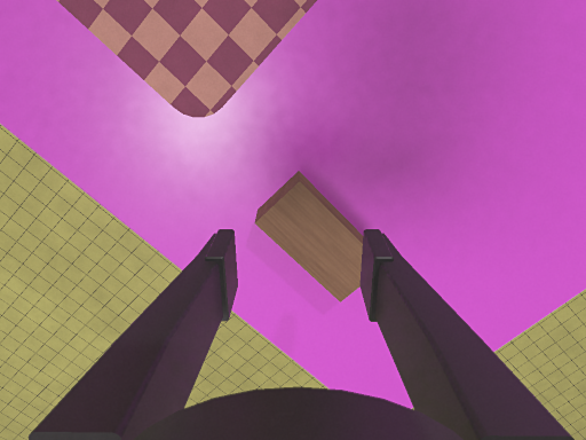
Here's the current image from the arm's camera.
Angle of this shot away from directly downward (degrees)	21
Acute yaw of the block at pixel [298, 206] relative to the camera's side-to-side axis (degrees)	46
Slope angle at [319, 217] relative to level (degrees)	0
